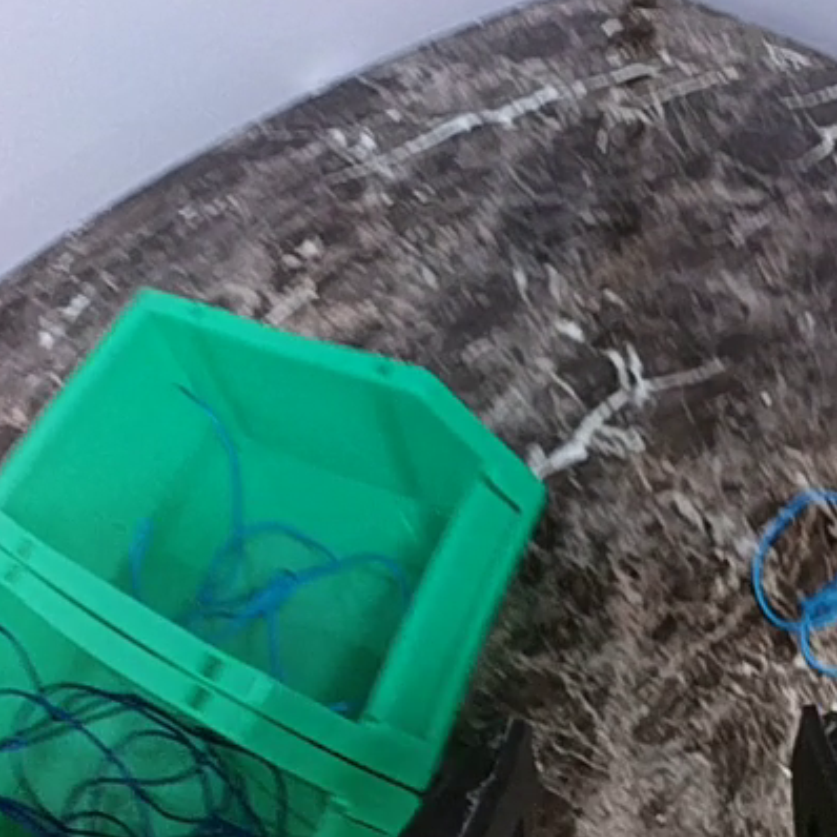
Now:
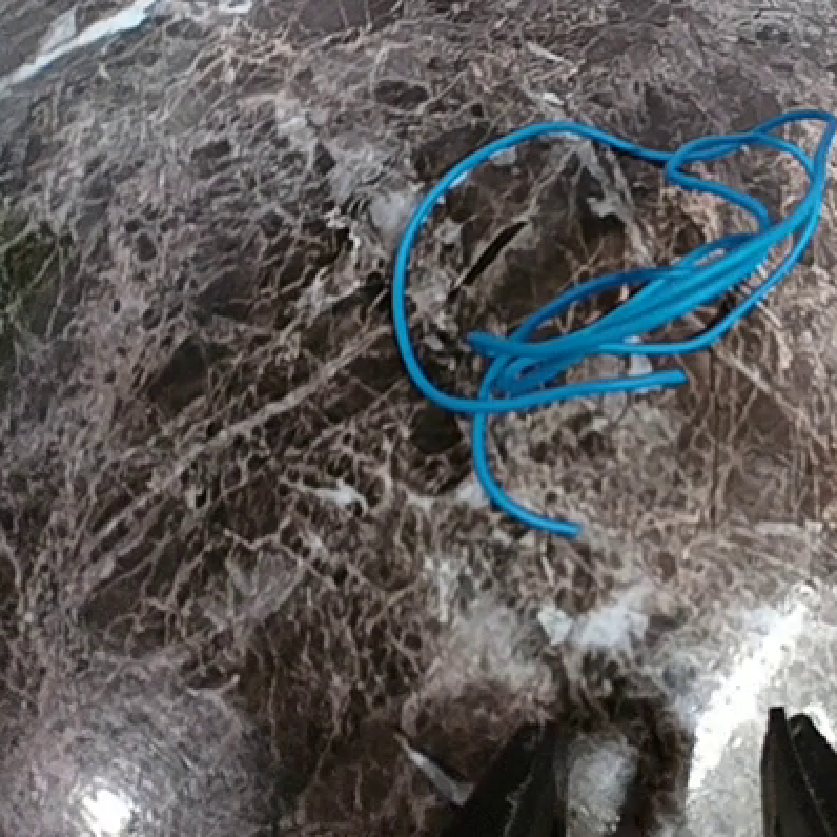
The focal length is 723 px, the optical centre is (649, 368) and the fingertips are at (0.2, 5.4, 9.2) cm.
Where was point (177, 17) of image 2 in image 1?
[606, 453]
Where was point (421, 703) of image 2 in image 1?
[787, 748]
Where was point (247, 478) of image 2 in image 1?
[704, 666]
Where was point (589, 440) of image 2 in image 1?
out of view
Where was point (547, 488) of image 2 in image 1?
[830, 657]
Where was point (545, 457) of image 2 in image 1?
[828, 645]
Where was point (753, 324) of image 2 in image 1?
out of view
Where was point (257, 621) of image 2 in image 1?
[716, 723]
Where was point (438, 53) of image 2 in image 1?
[744, 462]
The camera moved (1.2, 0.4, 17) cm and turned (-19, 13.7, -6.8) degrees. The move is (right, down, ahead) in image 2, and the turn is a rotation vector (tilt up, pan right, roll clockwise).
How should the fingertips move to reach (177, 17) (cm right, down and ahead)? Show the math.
Same point in image 1: (606, 453)
Lens distortion: too large to triangulate
Depth by eye ≈ 12.0 cm
Right of the camera ≈ -10.2 cm
Down from the camera ≈ -7.6 cm
Offset = (right, down, depth) - fingertips = (-10.2, -7.6, 12.0) - (0.2, 5.4, 9.2) = (-10.4, -13.0, 2.8) cm
Between the fingers? no
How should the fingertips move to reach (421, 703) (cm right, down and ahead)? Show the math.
Same point in image 1: (787, 748)
Lens distortion: too large to triangulate
Depth by eye ≈ 9.8 cm
Right of the camera ≈ -3.5 cm
Down from the camera ≈ 5.1 cm
Offset = (right, down, depth) - fingertips = (-3.5, 5.1, 9.8) - (0.2, 5.4, 9.2) = (-3.7, -0.3, 0.6) cm
Between the fingers? maybe
